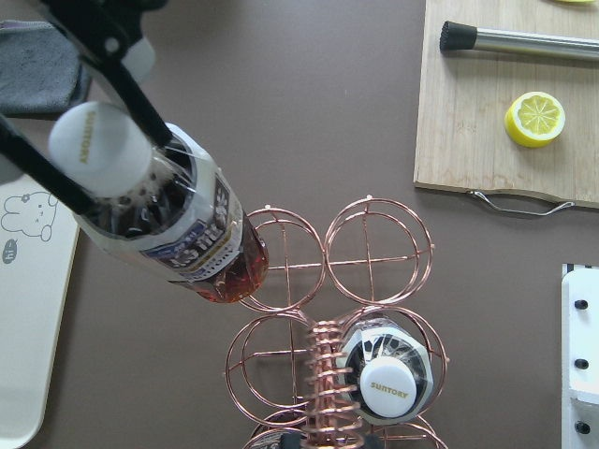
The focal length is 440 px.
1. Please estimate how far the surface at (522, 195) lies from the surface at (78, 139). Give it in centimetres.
46.2 cm
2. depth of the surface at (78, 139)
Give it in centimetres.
18.5 cm
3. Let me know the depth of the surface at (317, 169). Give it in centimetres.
50.6 cm
